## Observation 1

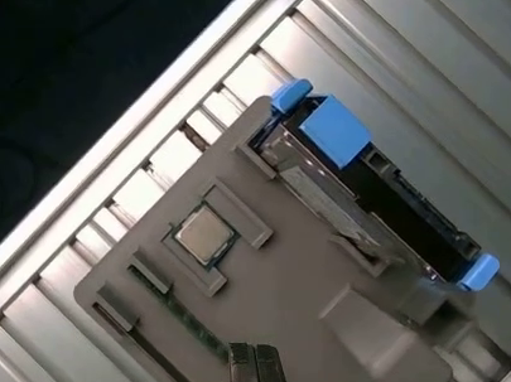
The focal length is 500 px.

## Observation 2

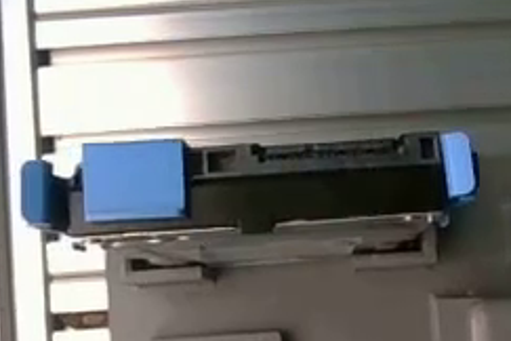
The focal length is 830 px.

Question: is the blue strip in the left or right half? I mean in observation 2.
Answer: left

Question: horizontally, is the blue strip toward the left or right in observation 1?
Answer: right

